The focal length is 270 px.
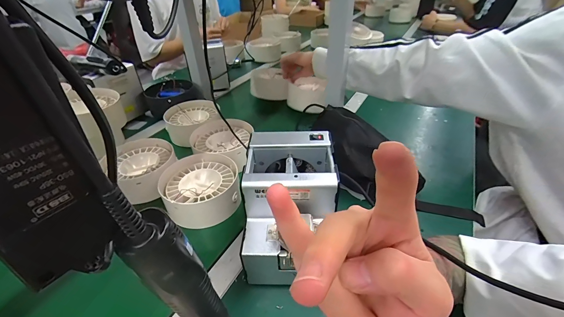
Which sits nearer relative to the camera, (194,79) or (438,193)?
(438,193)

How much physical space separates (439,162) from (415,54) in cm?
24.6

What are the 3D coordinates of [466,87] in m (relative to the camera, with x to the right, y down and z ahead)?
(0.332, -0.128, 0.490)

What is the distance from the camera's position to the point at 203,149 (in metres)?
0.602

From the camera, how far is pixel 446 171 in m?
0.584

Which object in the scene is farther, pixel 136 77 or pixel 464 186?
pixel 136 77

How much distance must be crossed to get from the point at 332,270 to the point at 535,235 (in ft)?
2.214

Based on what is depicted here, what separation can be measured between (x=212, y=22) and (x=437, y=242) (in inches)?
58.43

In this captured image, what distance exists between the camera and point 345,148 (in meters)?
0.514

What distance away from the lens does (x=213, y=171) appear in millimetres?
536

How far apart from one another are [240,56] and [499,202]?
1118mm

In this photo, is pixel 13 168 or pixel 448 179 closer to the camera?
pixel 13 168

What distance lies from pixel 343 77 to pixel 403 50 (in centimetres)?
13.8

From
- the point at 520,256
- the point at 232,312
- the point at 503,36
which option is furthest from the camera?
the point at 503,36

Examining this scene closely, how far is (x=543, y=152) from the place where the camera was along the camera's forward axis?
467mm

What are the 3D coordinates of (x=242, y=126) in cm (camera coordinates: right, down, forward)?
(-9.7, -7.8, 66.6)

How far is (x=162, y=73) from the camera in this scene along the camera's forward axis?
4.441ft

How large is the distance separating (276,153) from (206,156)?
0.206 metres

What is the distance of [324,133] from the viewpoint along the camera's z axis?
1.388ft

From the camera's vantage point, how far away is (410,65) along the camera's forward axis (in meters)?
0.536

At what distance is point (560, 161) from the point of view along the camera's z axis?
459mm

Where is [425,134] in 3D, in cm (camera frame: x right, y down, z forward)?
(37.6, -6.4, 71.6)

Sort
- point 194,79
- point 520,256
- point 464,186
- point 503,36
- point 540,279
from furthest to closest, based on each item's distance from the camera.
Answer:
point 194,79
point 464,186
point 503,36
point 520,256
point 540,279
